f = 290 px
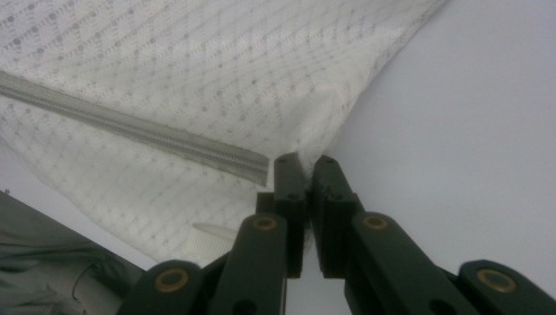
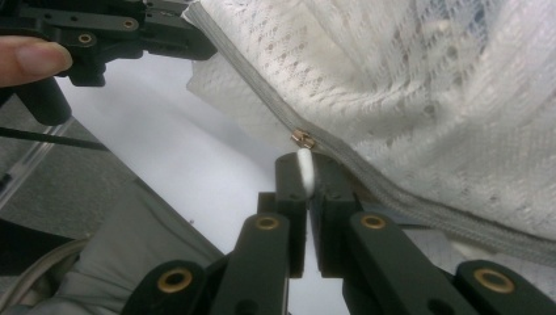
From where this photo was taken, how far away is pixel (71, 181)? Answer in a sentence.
I'd estimate 109.4 cm.
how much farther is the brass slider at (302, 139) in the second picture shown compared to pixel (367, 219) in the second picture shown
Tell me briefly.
by 4.1 cm
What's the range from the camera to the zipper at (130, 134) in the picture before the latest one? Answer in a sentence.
The depth is 13.4 cm.
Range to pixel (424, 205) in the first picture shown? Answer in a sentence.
I'd estimate 14.5 cm.
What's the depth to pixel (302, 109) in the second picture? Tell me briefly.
Somewhere near 10.3 cm.
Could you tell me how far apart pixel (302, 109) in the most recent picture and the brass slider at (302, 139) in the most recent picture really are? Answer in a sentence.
I get 1.4 cm.
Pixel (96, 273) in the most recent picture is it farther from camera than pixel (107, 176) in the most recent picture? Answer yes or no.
No
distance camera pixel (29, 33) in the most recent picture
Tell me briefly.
Maybe 12.0 cm.
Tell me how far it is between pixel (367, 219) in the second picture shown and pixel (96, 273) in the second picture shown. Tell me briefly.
~33.3 cm
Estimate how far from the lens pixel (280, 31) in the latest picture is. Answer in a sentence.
I'd estimate 12.4 cm.
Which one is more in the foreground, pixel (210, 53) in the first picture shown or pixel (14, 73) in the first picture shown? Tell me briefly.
Pixel (210, 53) in the first picture shown, I think.
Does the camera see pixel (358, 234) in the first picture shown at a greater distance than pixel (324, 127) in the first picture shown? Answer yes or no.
No
